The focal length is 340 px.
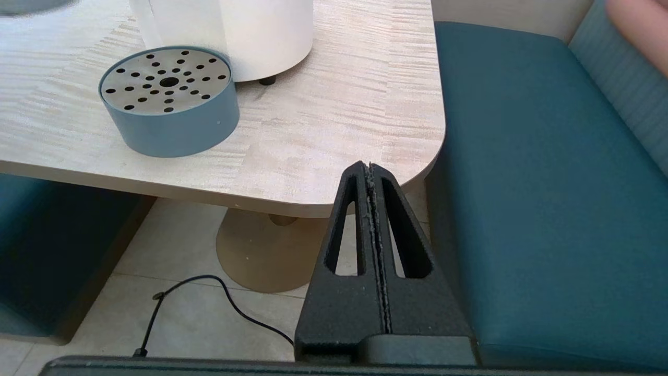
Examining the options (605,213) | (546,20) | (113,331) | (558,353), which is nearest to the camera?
(558,353)

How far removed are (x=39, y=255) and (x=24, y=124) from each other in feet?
1.730

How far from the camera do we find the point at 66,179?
0.307 meters

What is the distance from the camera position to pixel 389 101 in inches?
14.45

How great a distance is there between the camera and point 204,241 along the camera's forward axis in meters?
1.056

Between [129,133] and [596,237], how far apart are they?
0.751 m

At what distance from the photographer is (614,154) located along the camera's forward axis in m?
0.769

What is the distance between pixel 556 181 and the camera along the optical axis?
2.319ft

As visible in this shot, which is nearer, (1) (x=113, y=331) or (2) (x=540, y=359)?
(2) (x=540, y=359)

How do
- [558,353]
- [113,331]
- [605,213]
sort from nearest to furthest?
[558,353]
[605,213]
[113,331]

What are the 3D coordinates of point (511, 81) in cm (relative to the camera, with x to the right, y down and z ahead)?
(50.6, -30.8, 95.7)

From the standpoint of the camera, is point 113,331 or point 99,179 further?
point 113,331

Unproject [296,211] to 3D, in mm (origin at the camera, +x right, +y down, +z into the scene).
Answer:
(-33, 19, 289)

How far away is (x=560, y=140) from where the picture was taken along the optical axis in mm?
794

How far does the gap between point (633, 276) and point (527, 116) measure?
1.427ft

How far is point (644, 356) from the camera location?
0.506m

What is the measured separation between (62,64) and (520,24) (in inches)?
55.22

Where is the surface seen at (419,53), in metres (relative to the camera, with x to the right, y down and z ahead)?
(0.109, -0.174, 0.429)

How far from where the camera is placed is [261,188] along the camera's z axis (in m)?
0.289

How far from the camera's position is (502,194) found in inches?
26.79

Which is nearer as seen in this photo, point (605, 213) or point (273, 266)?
point (605, 213)

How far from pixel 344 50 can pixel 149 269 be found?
88.6 cm

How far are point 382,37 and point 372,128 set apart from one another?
0.196 metres
